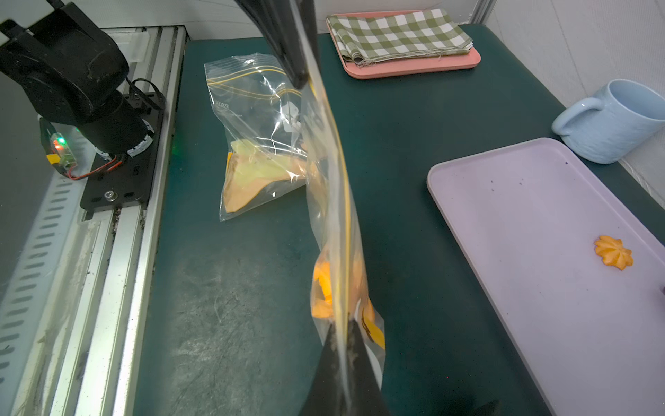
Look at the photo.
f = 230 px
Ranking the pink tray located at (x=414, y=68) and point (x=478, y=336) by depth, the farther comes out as the pink tray located at (x=414, y=68).
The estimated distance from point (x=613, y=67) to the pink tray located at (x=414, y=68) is 34.4 cm.
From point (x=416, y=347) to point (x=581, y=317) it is 20.5 cm.
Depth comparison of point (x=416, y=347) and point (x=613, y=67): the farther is point (x=613, y=67).
